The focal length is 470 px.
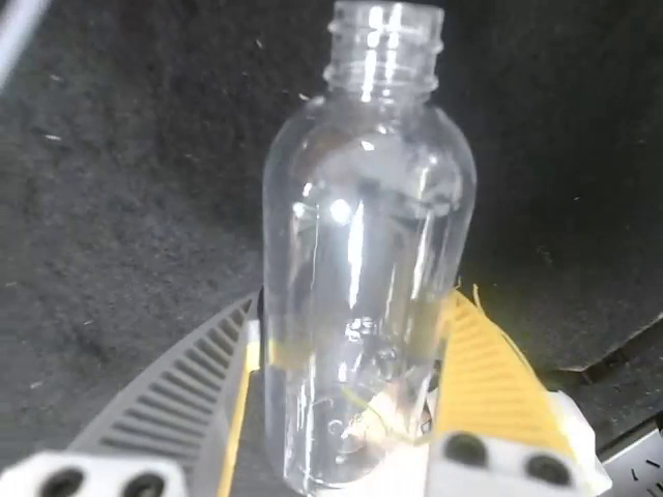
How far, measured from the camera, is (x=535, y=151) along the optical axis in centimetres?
13.4

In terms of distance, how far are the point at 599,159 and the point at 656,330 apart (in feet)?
0.24

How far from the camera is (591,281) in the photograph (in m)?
0.15

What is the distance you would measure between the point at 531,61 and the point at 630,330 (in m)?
0.10

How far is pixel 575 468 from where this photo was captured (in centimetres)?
7.5

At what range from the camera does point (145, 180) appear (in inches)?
5.28

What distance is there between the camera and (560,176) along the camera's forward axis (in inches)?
5.41

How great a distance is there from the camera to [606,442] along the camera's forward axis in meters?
0.19

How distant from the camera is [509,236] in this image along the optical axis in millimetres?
146

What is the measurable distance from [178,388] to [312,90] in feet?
0.26

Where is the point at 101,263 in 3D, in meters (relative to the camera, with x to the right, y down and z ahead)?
(-0.068, 0.006, 0.147)

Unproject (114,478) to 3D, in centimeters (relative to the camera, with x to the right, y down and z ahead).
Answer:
(-3.1, 3.5, 7.1)

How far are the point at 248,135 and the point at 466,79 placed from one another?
0.06 meters

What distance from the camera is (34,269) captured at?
0.482 ft

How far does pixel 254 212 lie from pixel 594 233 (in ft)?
0.34

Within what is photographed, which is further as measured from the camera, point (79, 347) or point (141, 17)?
point (79, 347)

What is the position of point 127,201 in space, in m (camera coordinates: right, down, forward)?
(-0.056, -0.012, 0.137)

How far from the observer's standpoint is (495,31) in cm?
11.8
